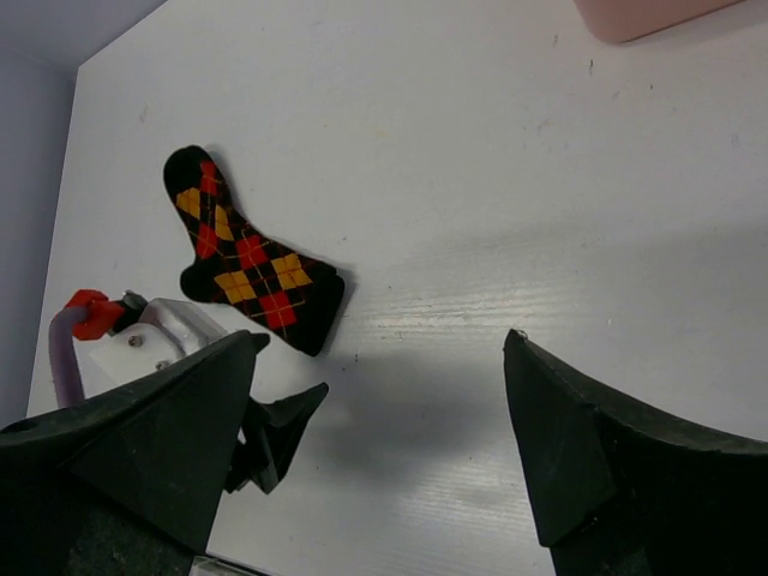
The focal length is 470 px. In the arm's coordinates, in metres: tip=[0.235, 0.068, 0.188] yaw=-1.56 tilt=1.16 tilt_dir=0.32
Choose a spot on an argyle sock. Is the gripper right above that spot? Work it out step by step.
Argyle sock: at (286, 291)
Where the gripper would land: (554, 360)
Error right in the picture ≈ -0.231 m
Error up in the picture ≈ 0.065 m
Picture right, in the arm's axes = (cos(yaw), sin(yaw)) = (cos(-1.56), sin(-1.56)) = (0.011, -1.000)
Picture up, in the arm's axes = (-sin(yaw), cos(yaw)) = (1.000, 0.011)
Move = error right * picture right + error up * picture up = -0.231 * (0.011, -1.000) + 0.065 * (1.000, 0.011) = (0.062, 0.232) m
Goal = tip + move = (0.235, 0.068) + (0.062, 0.232) = (0.297, 0.300) m
Distance to move = sqrt(0.062^2 + 0.232^2) = 0.240 m
Lined up (within 0.02 m)? 0.240 >= 0.02, so no
